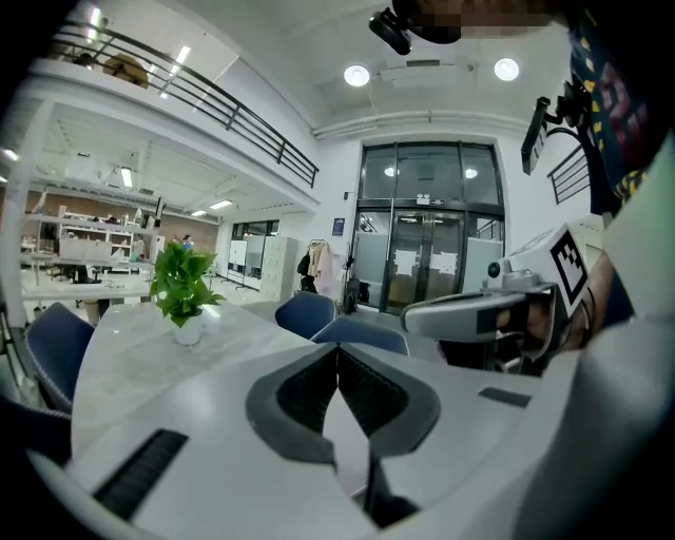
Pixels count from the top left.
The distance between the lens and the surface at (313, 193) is 13.0 feet.
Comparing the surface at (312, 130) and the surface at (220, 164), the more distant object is the surface at (312, 130).
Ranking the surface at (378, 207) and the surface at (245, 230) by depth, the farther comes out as the surface at (245, 230).
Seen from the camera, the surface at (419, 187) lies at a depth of 11.2 feet.
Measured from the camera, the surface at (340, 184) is 13.0 feet away.
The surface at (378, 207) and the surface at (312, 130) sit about 10.3 feet from each other.
